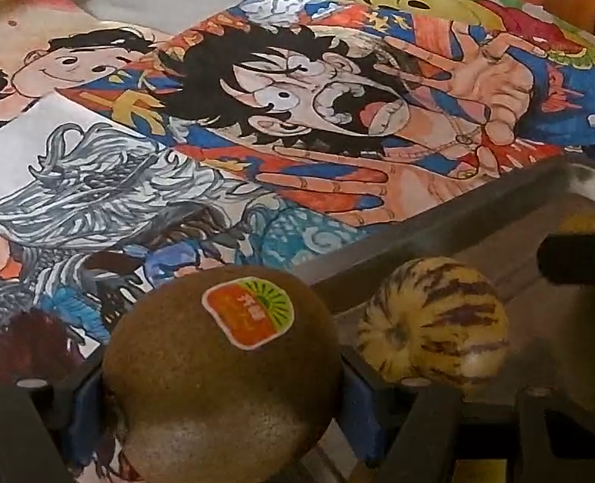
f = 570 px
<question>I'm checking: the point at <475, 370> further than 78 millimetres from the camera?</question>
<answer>yes</answer>
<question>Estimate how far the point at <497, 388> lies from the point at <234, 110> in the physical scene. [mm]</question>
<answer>220 millimetres</answer>
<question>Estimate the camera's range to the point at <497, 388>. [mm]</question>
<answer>205 millimetres</answer>
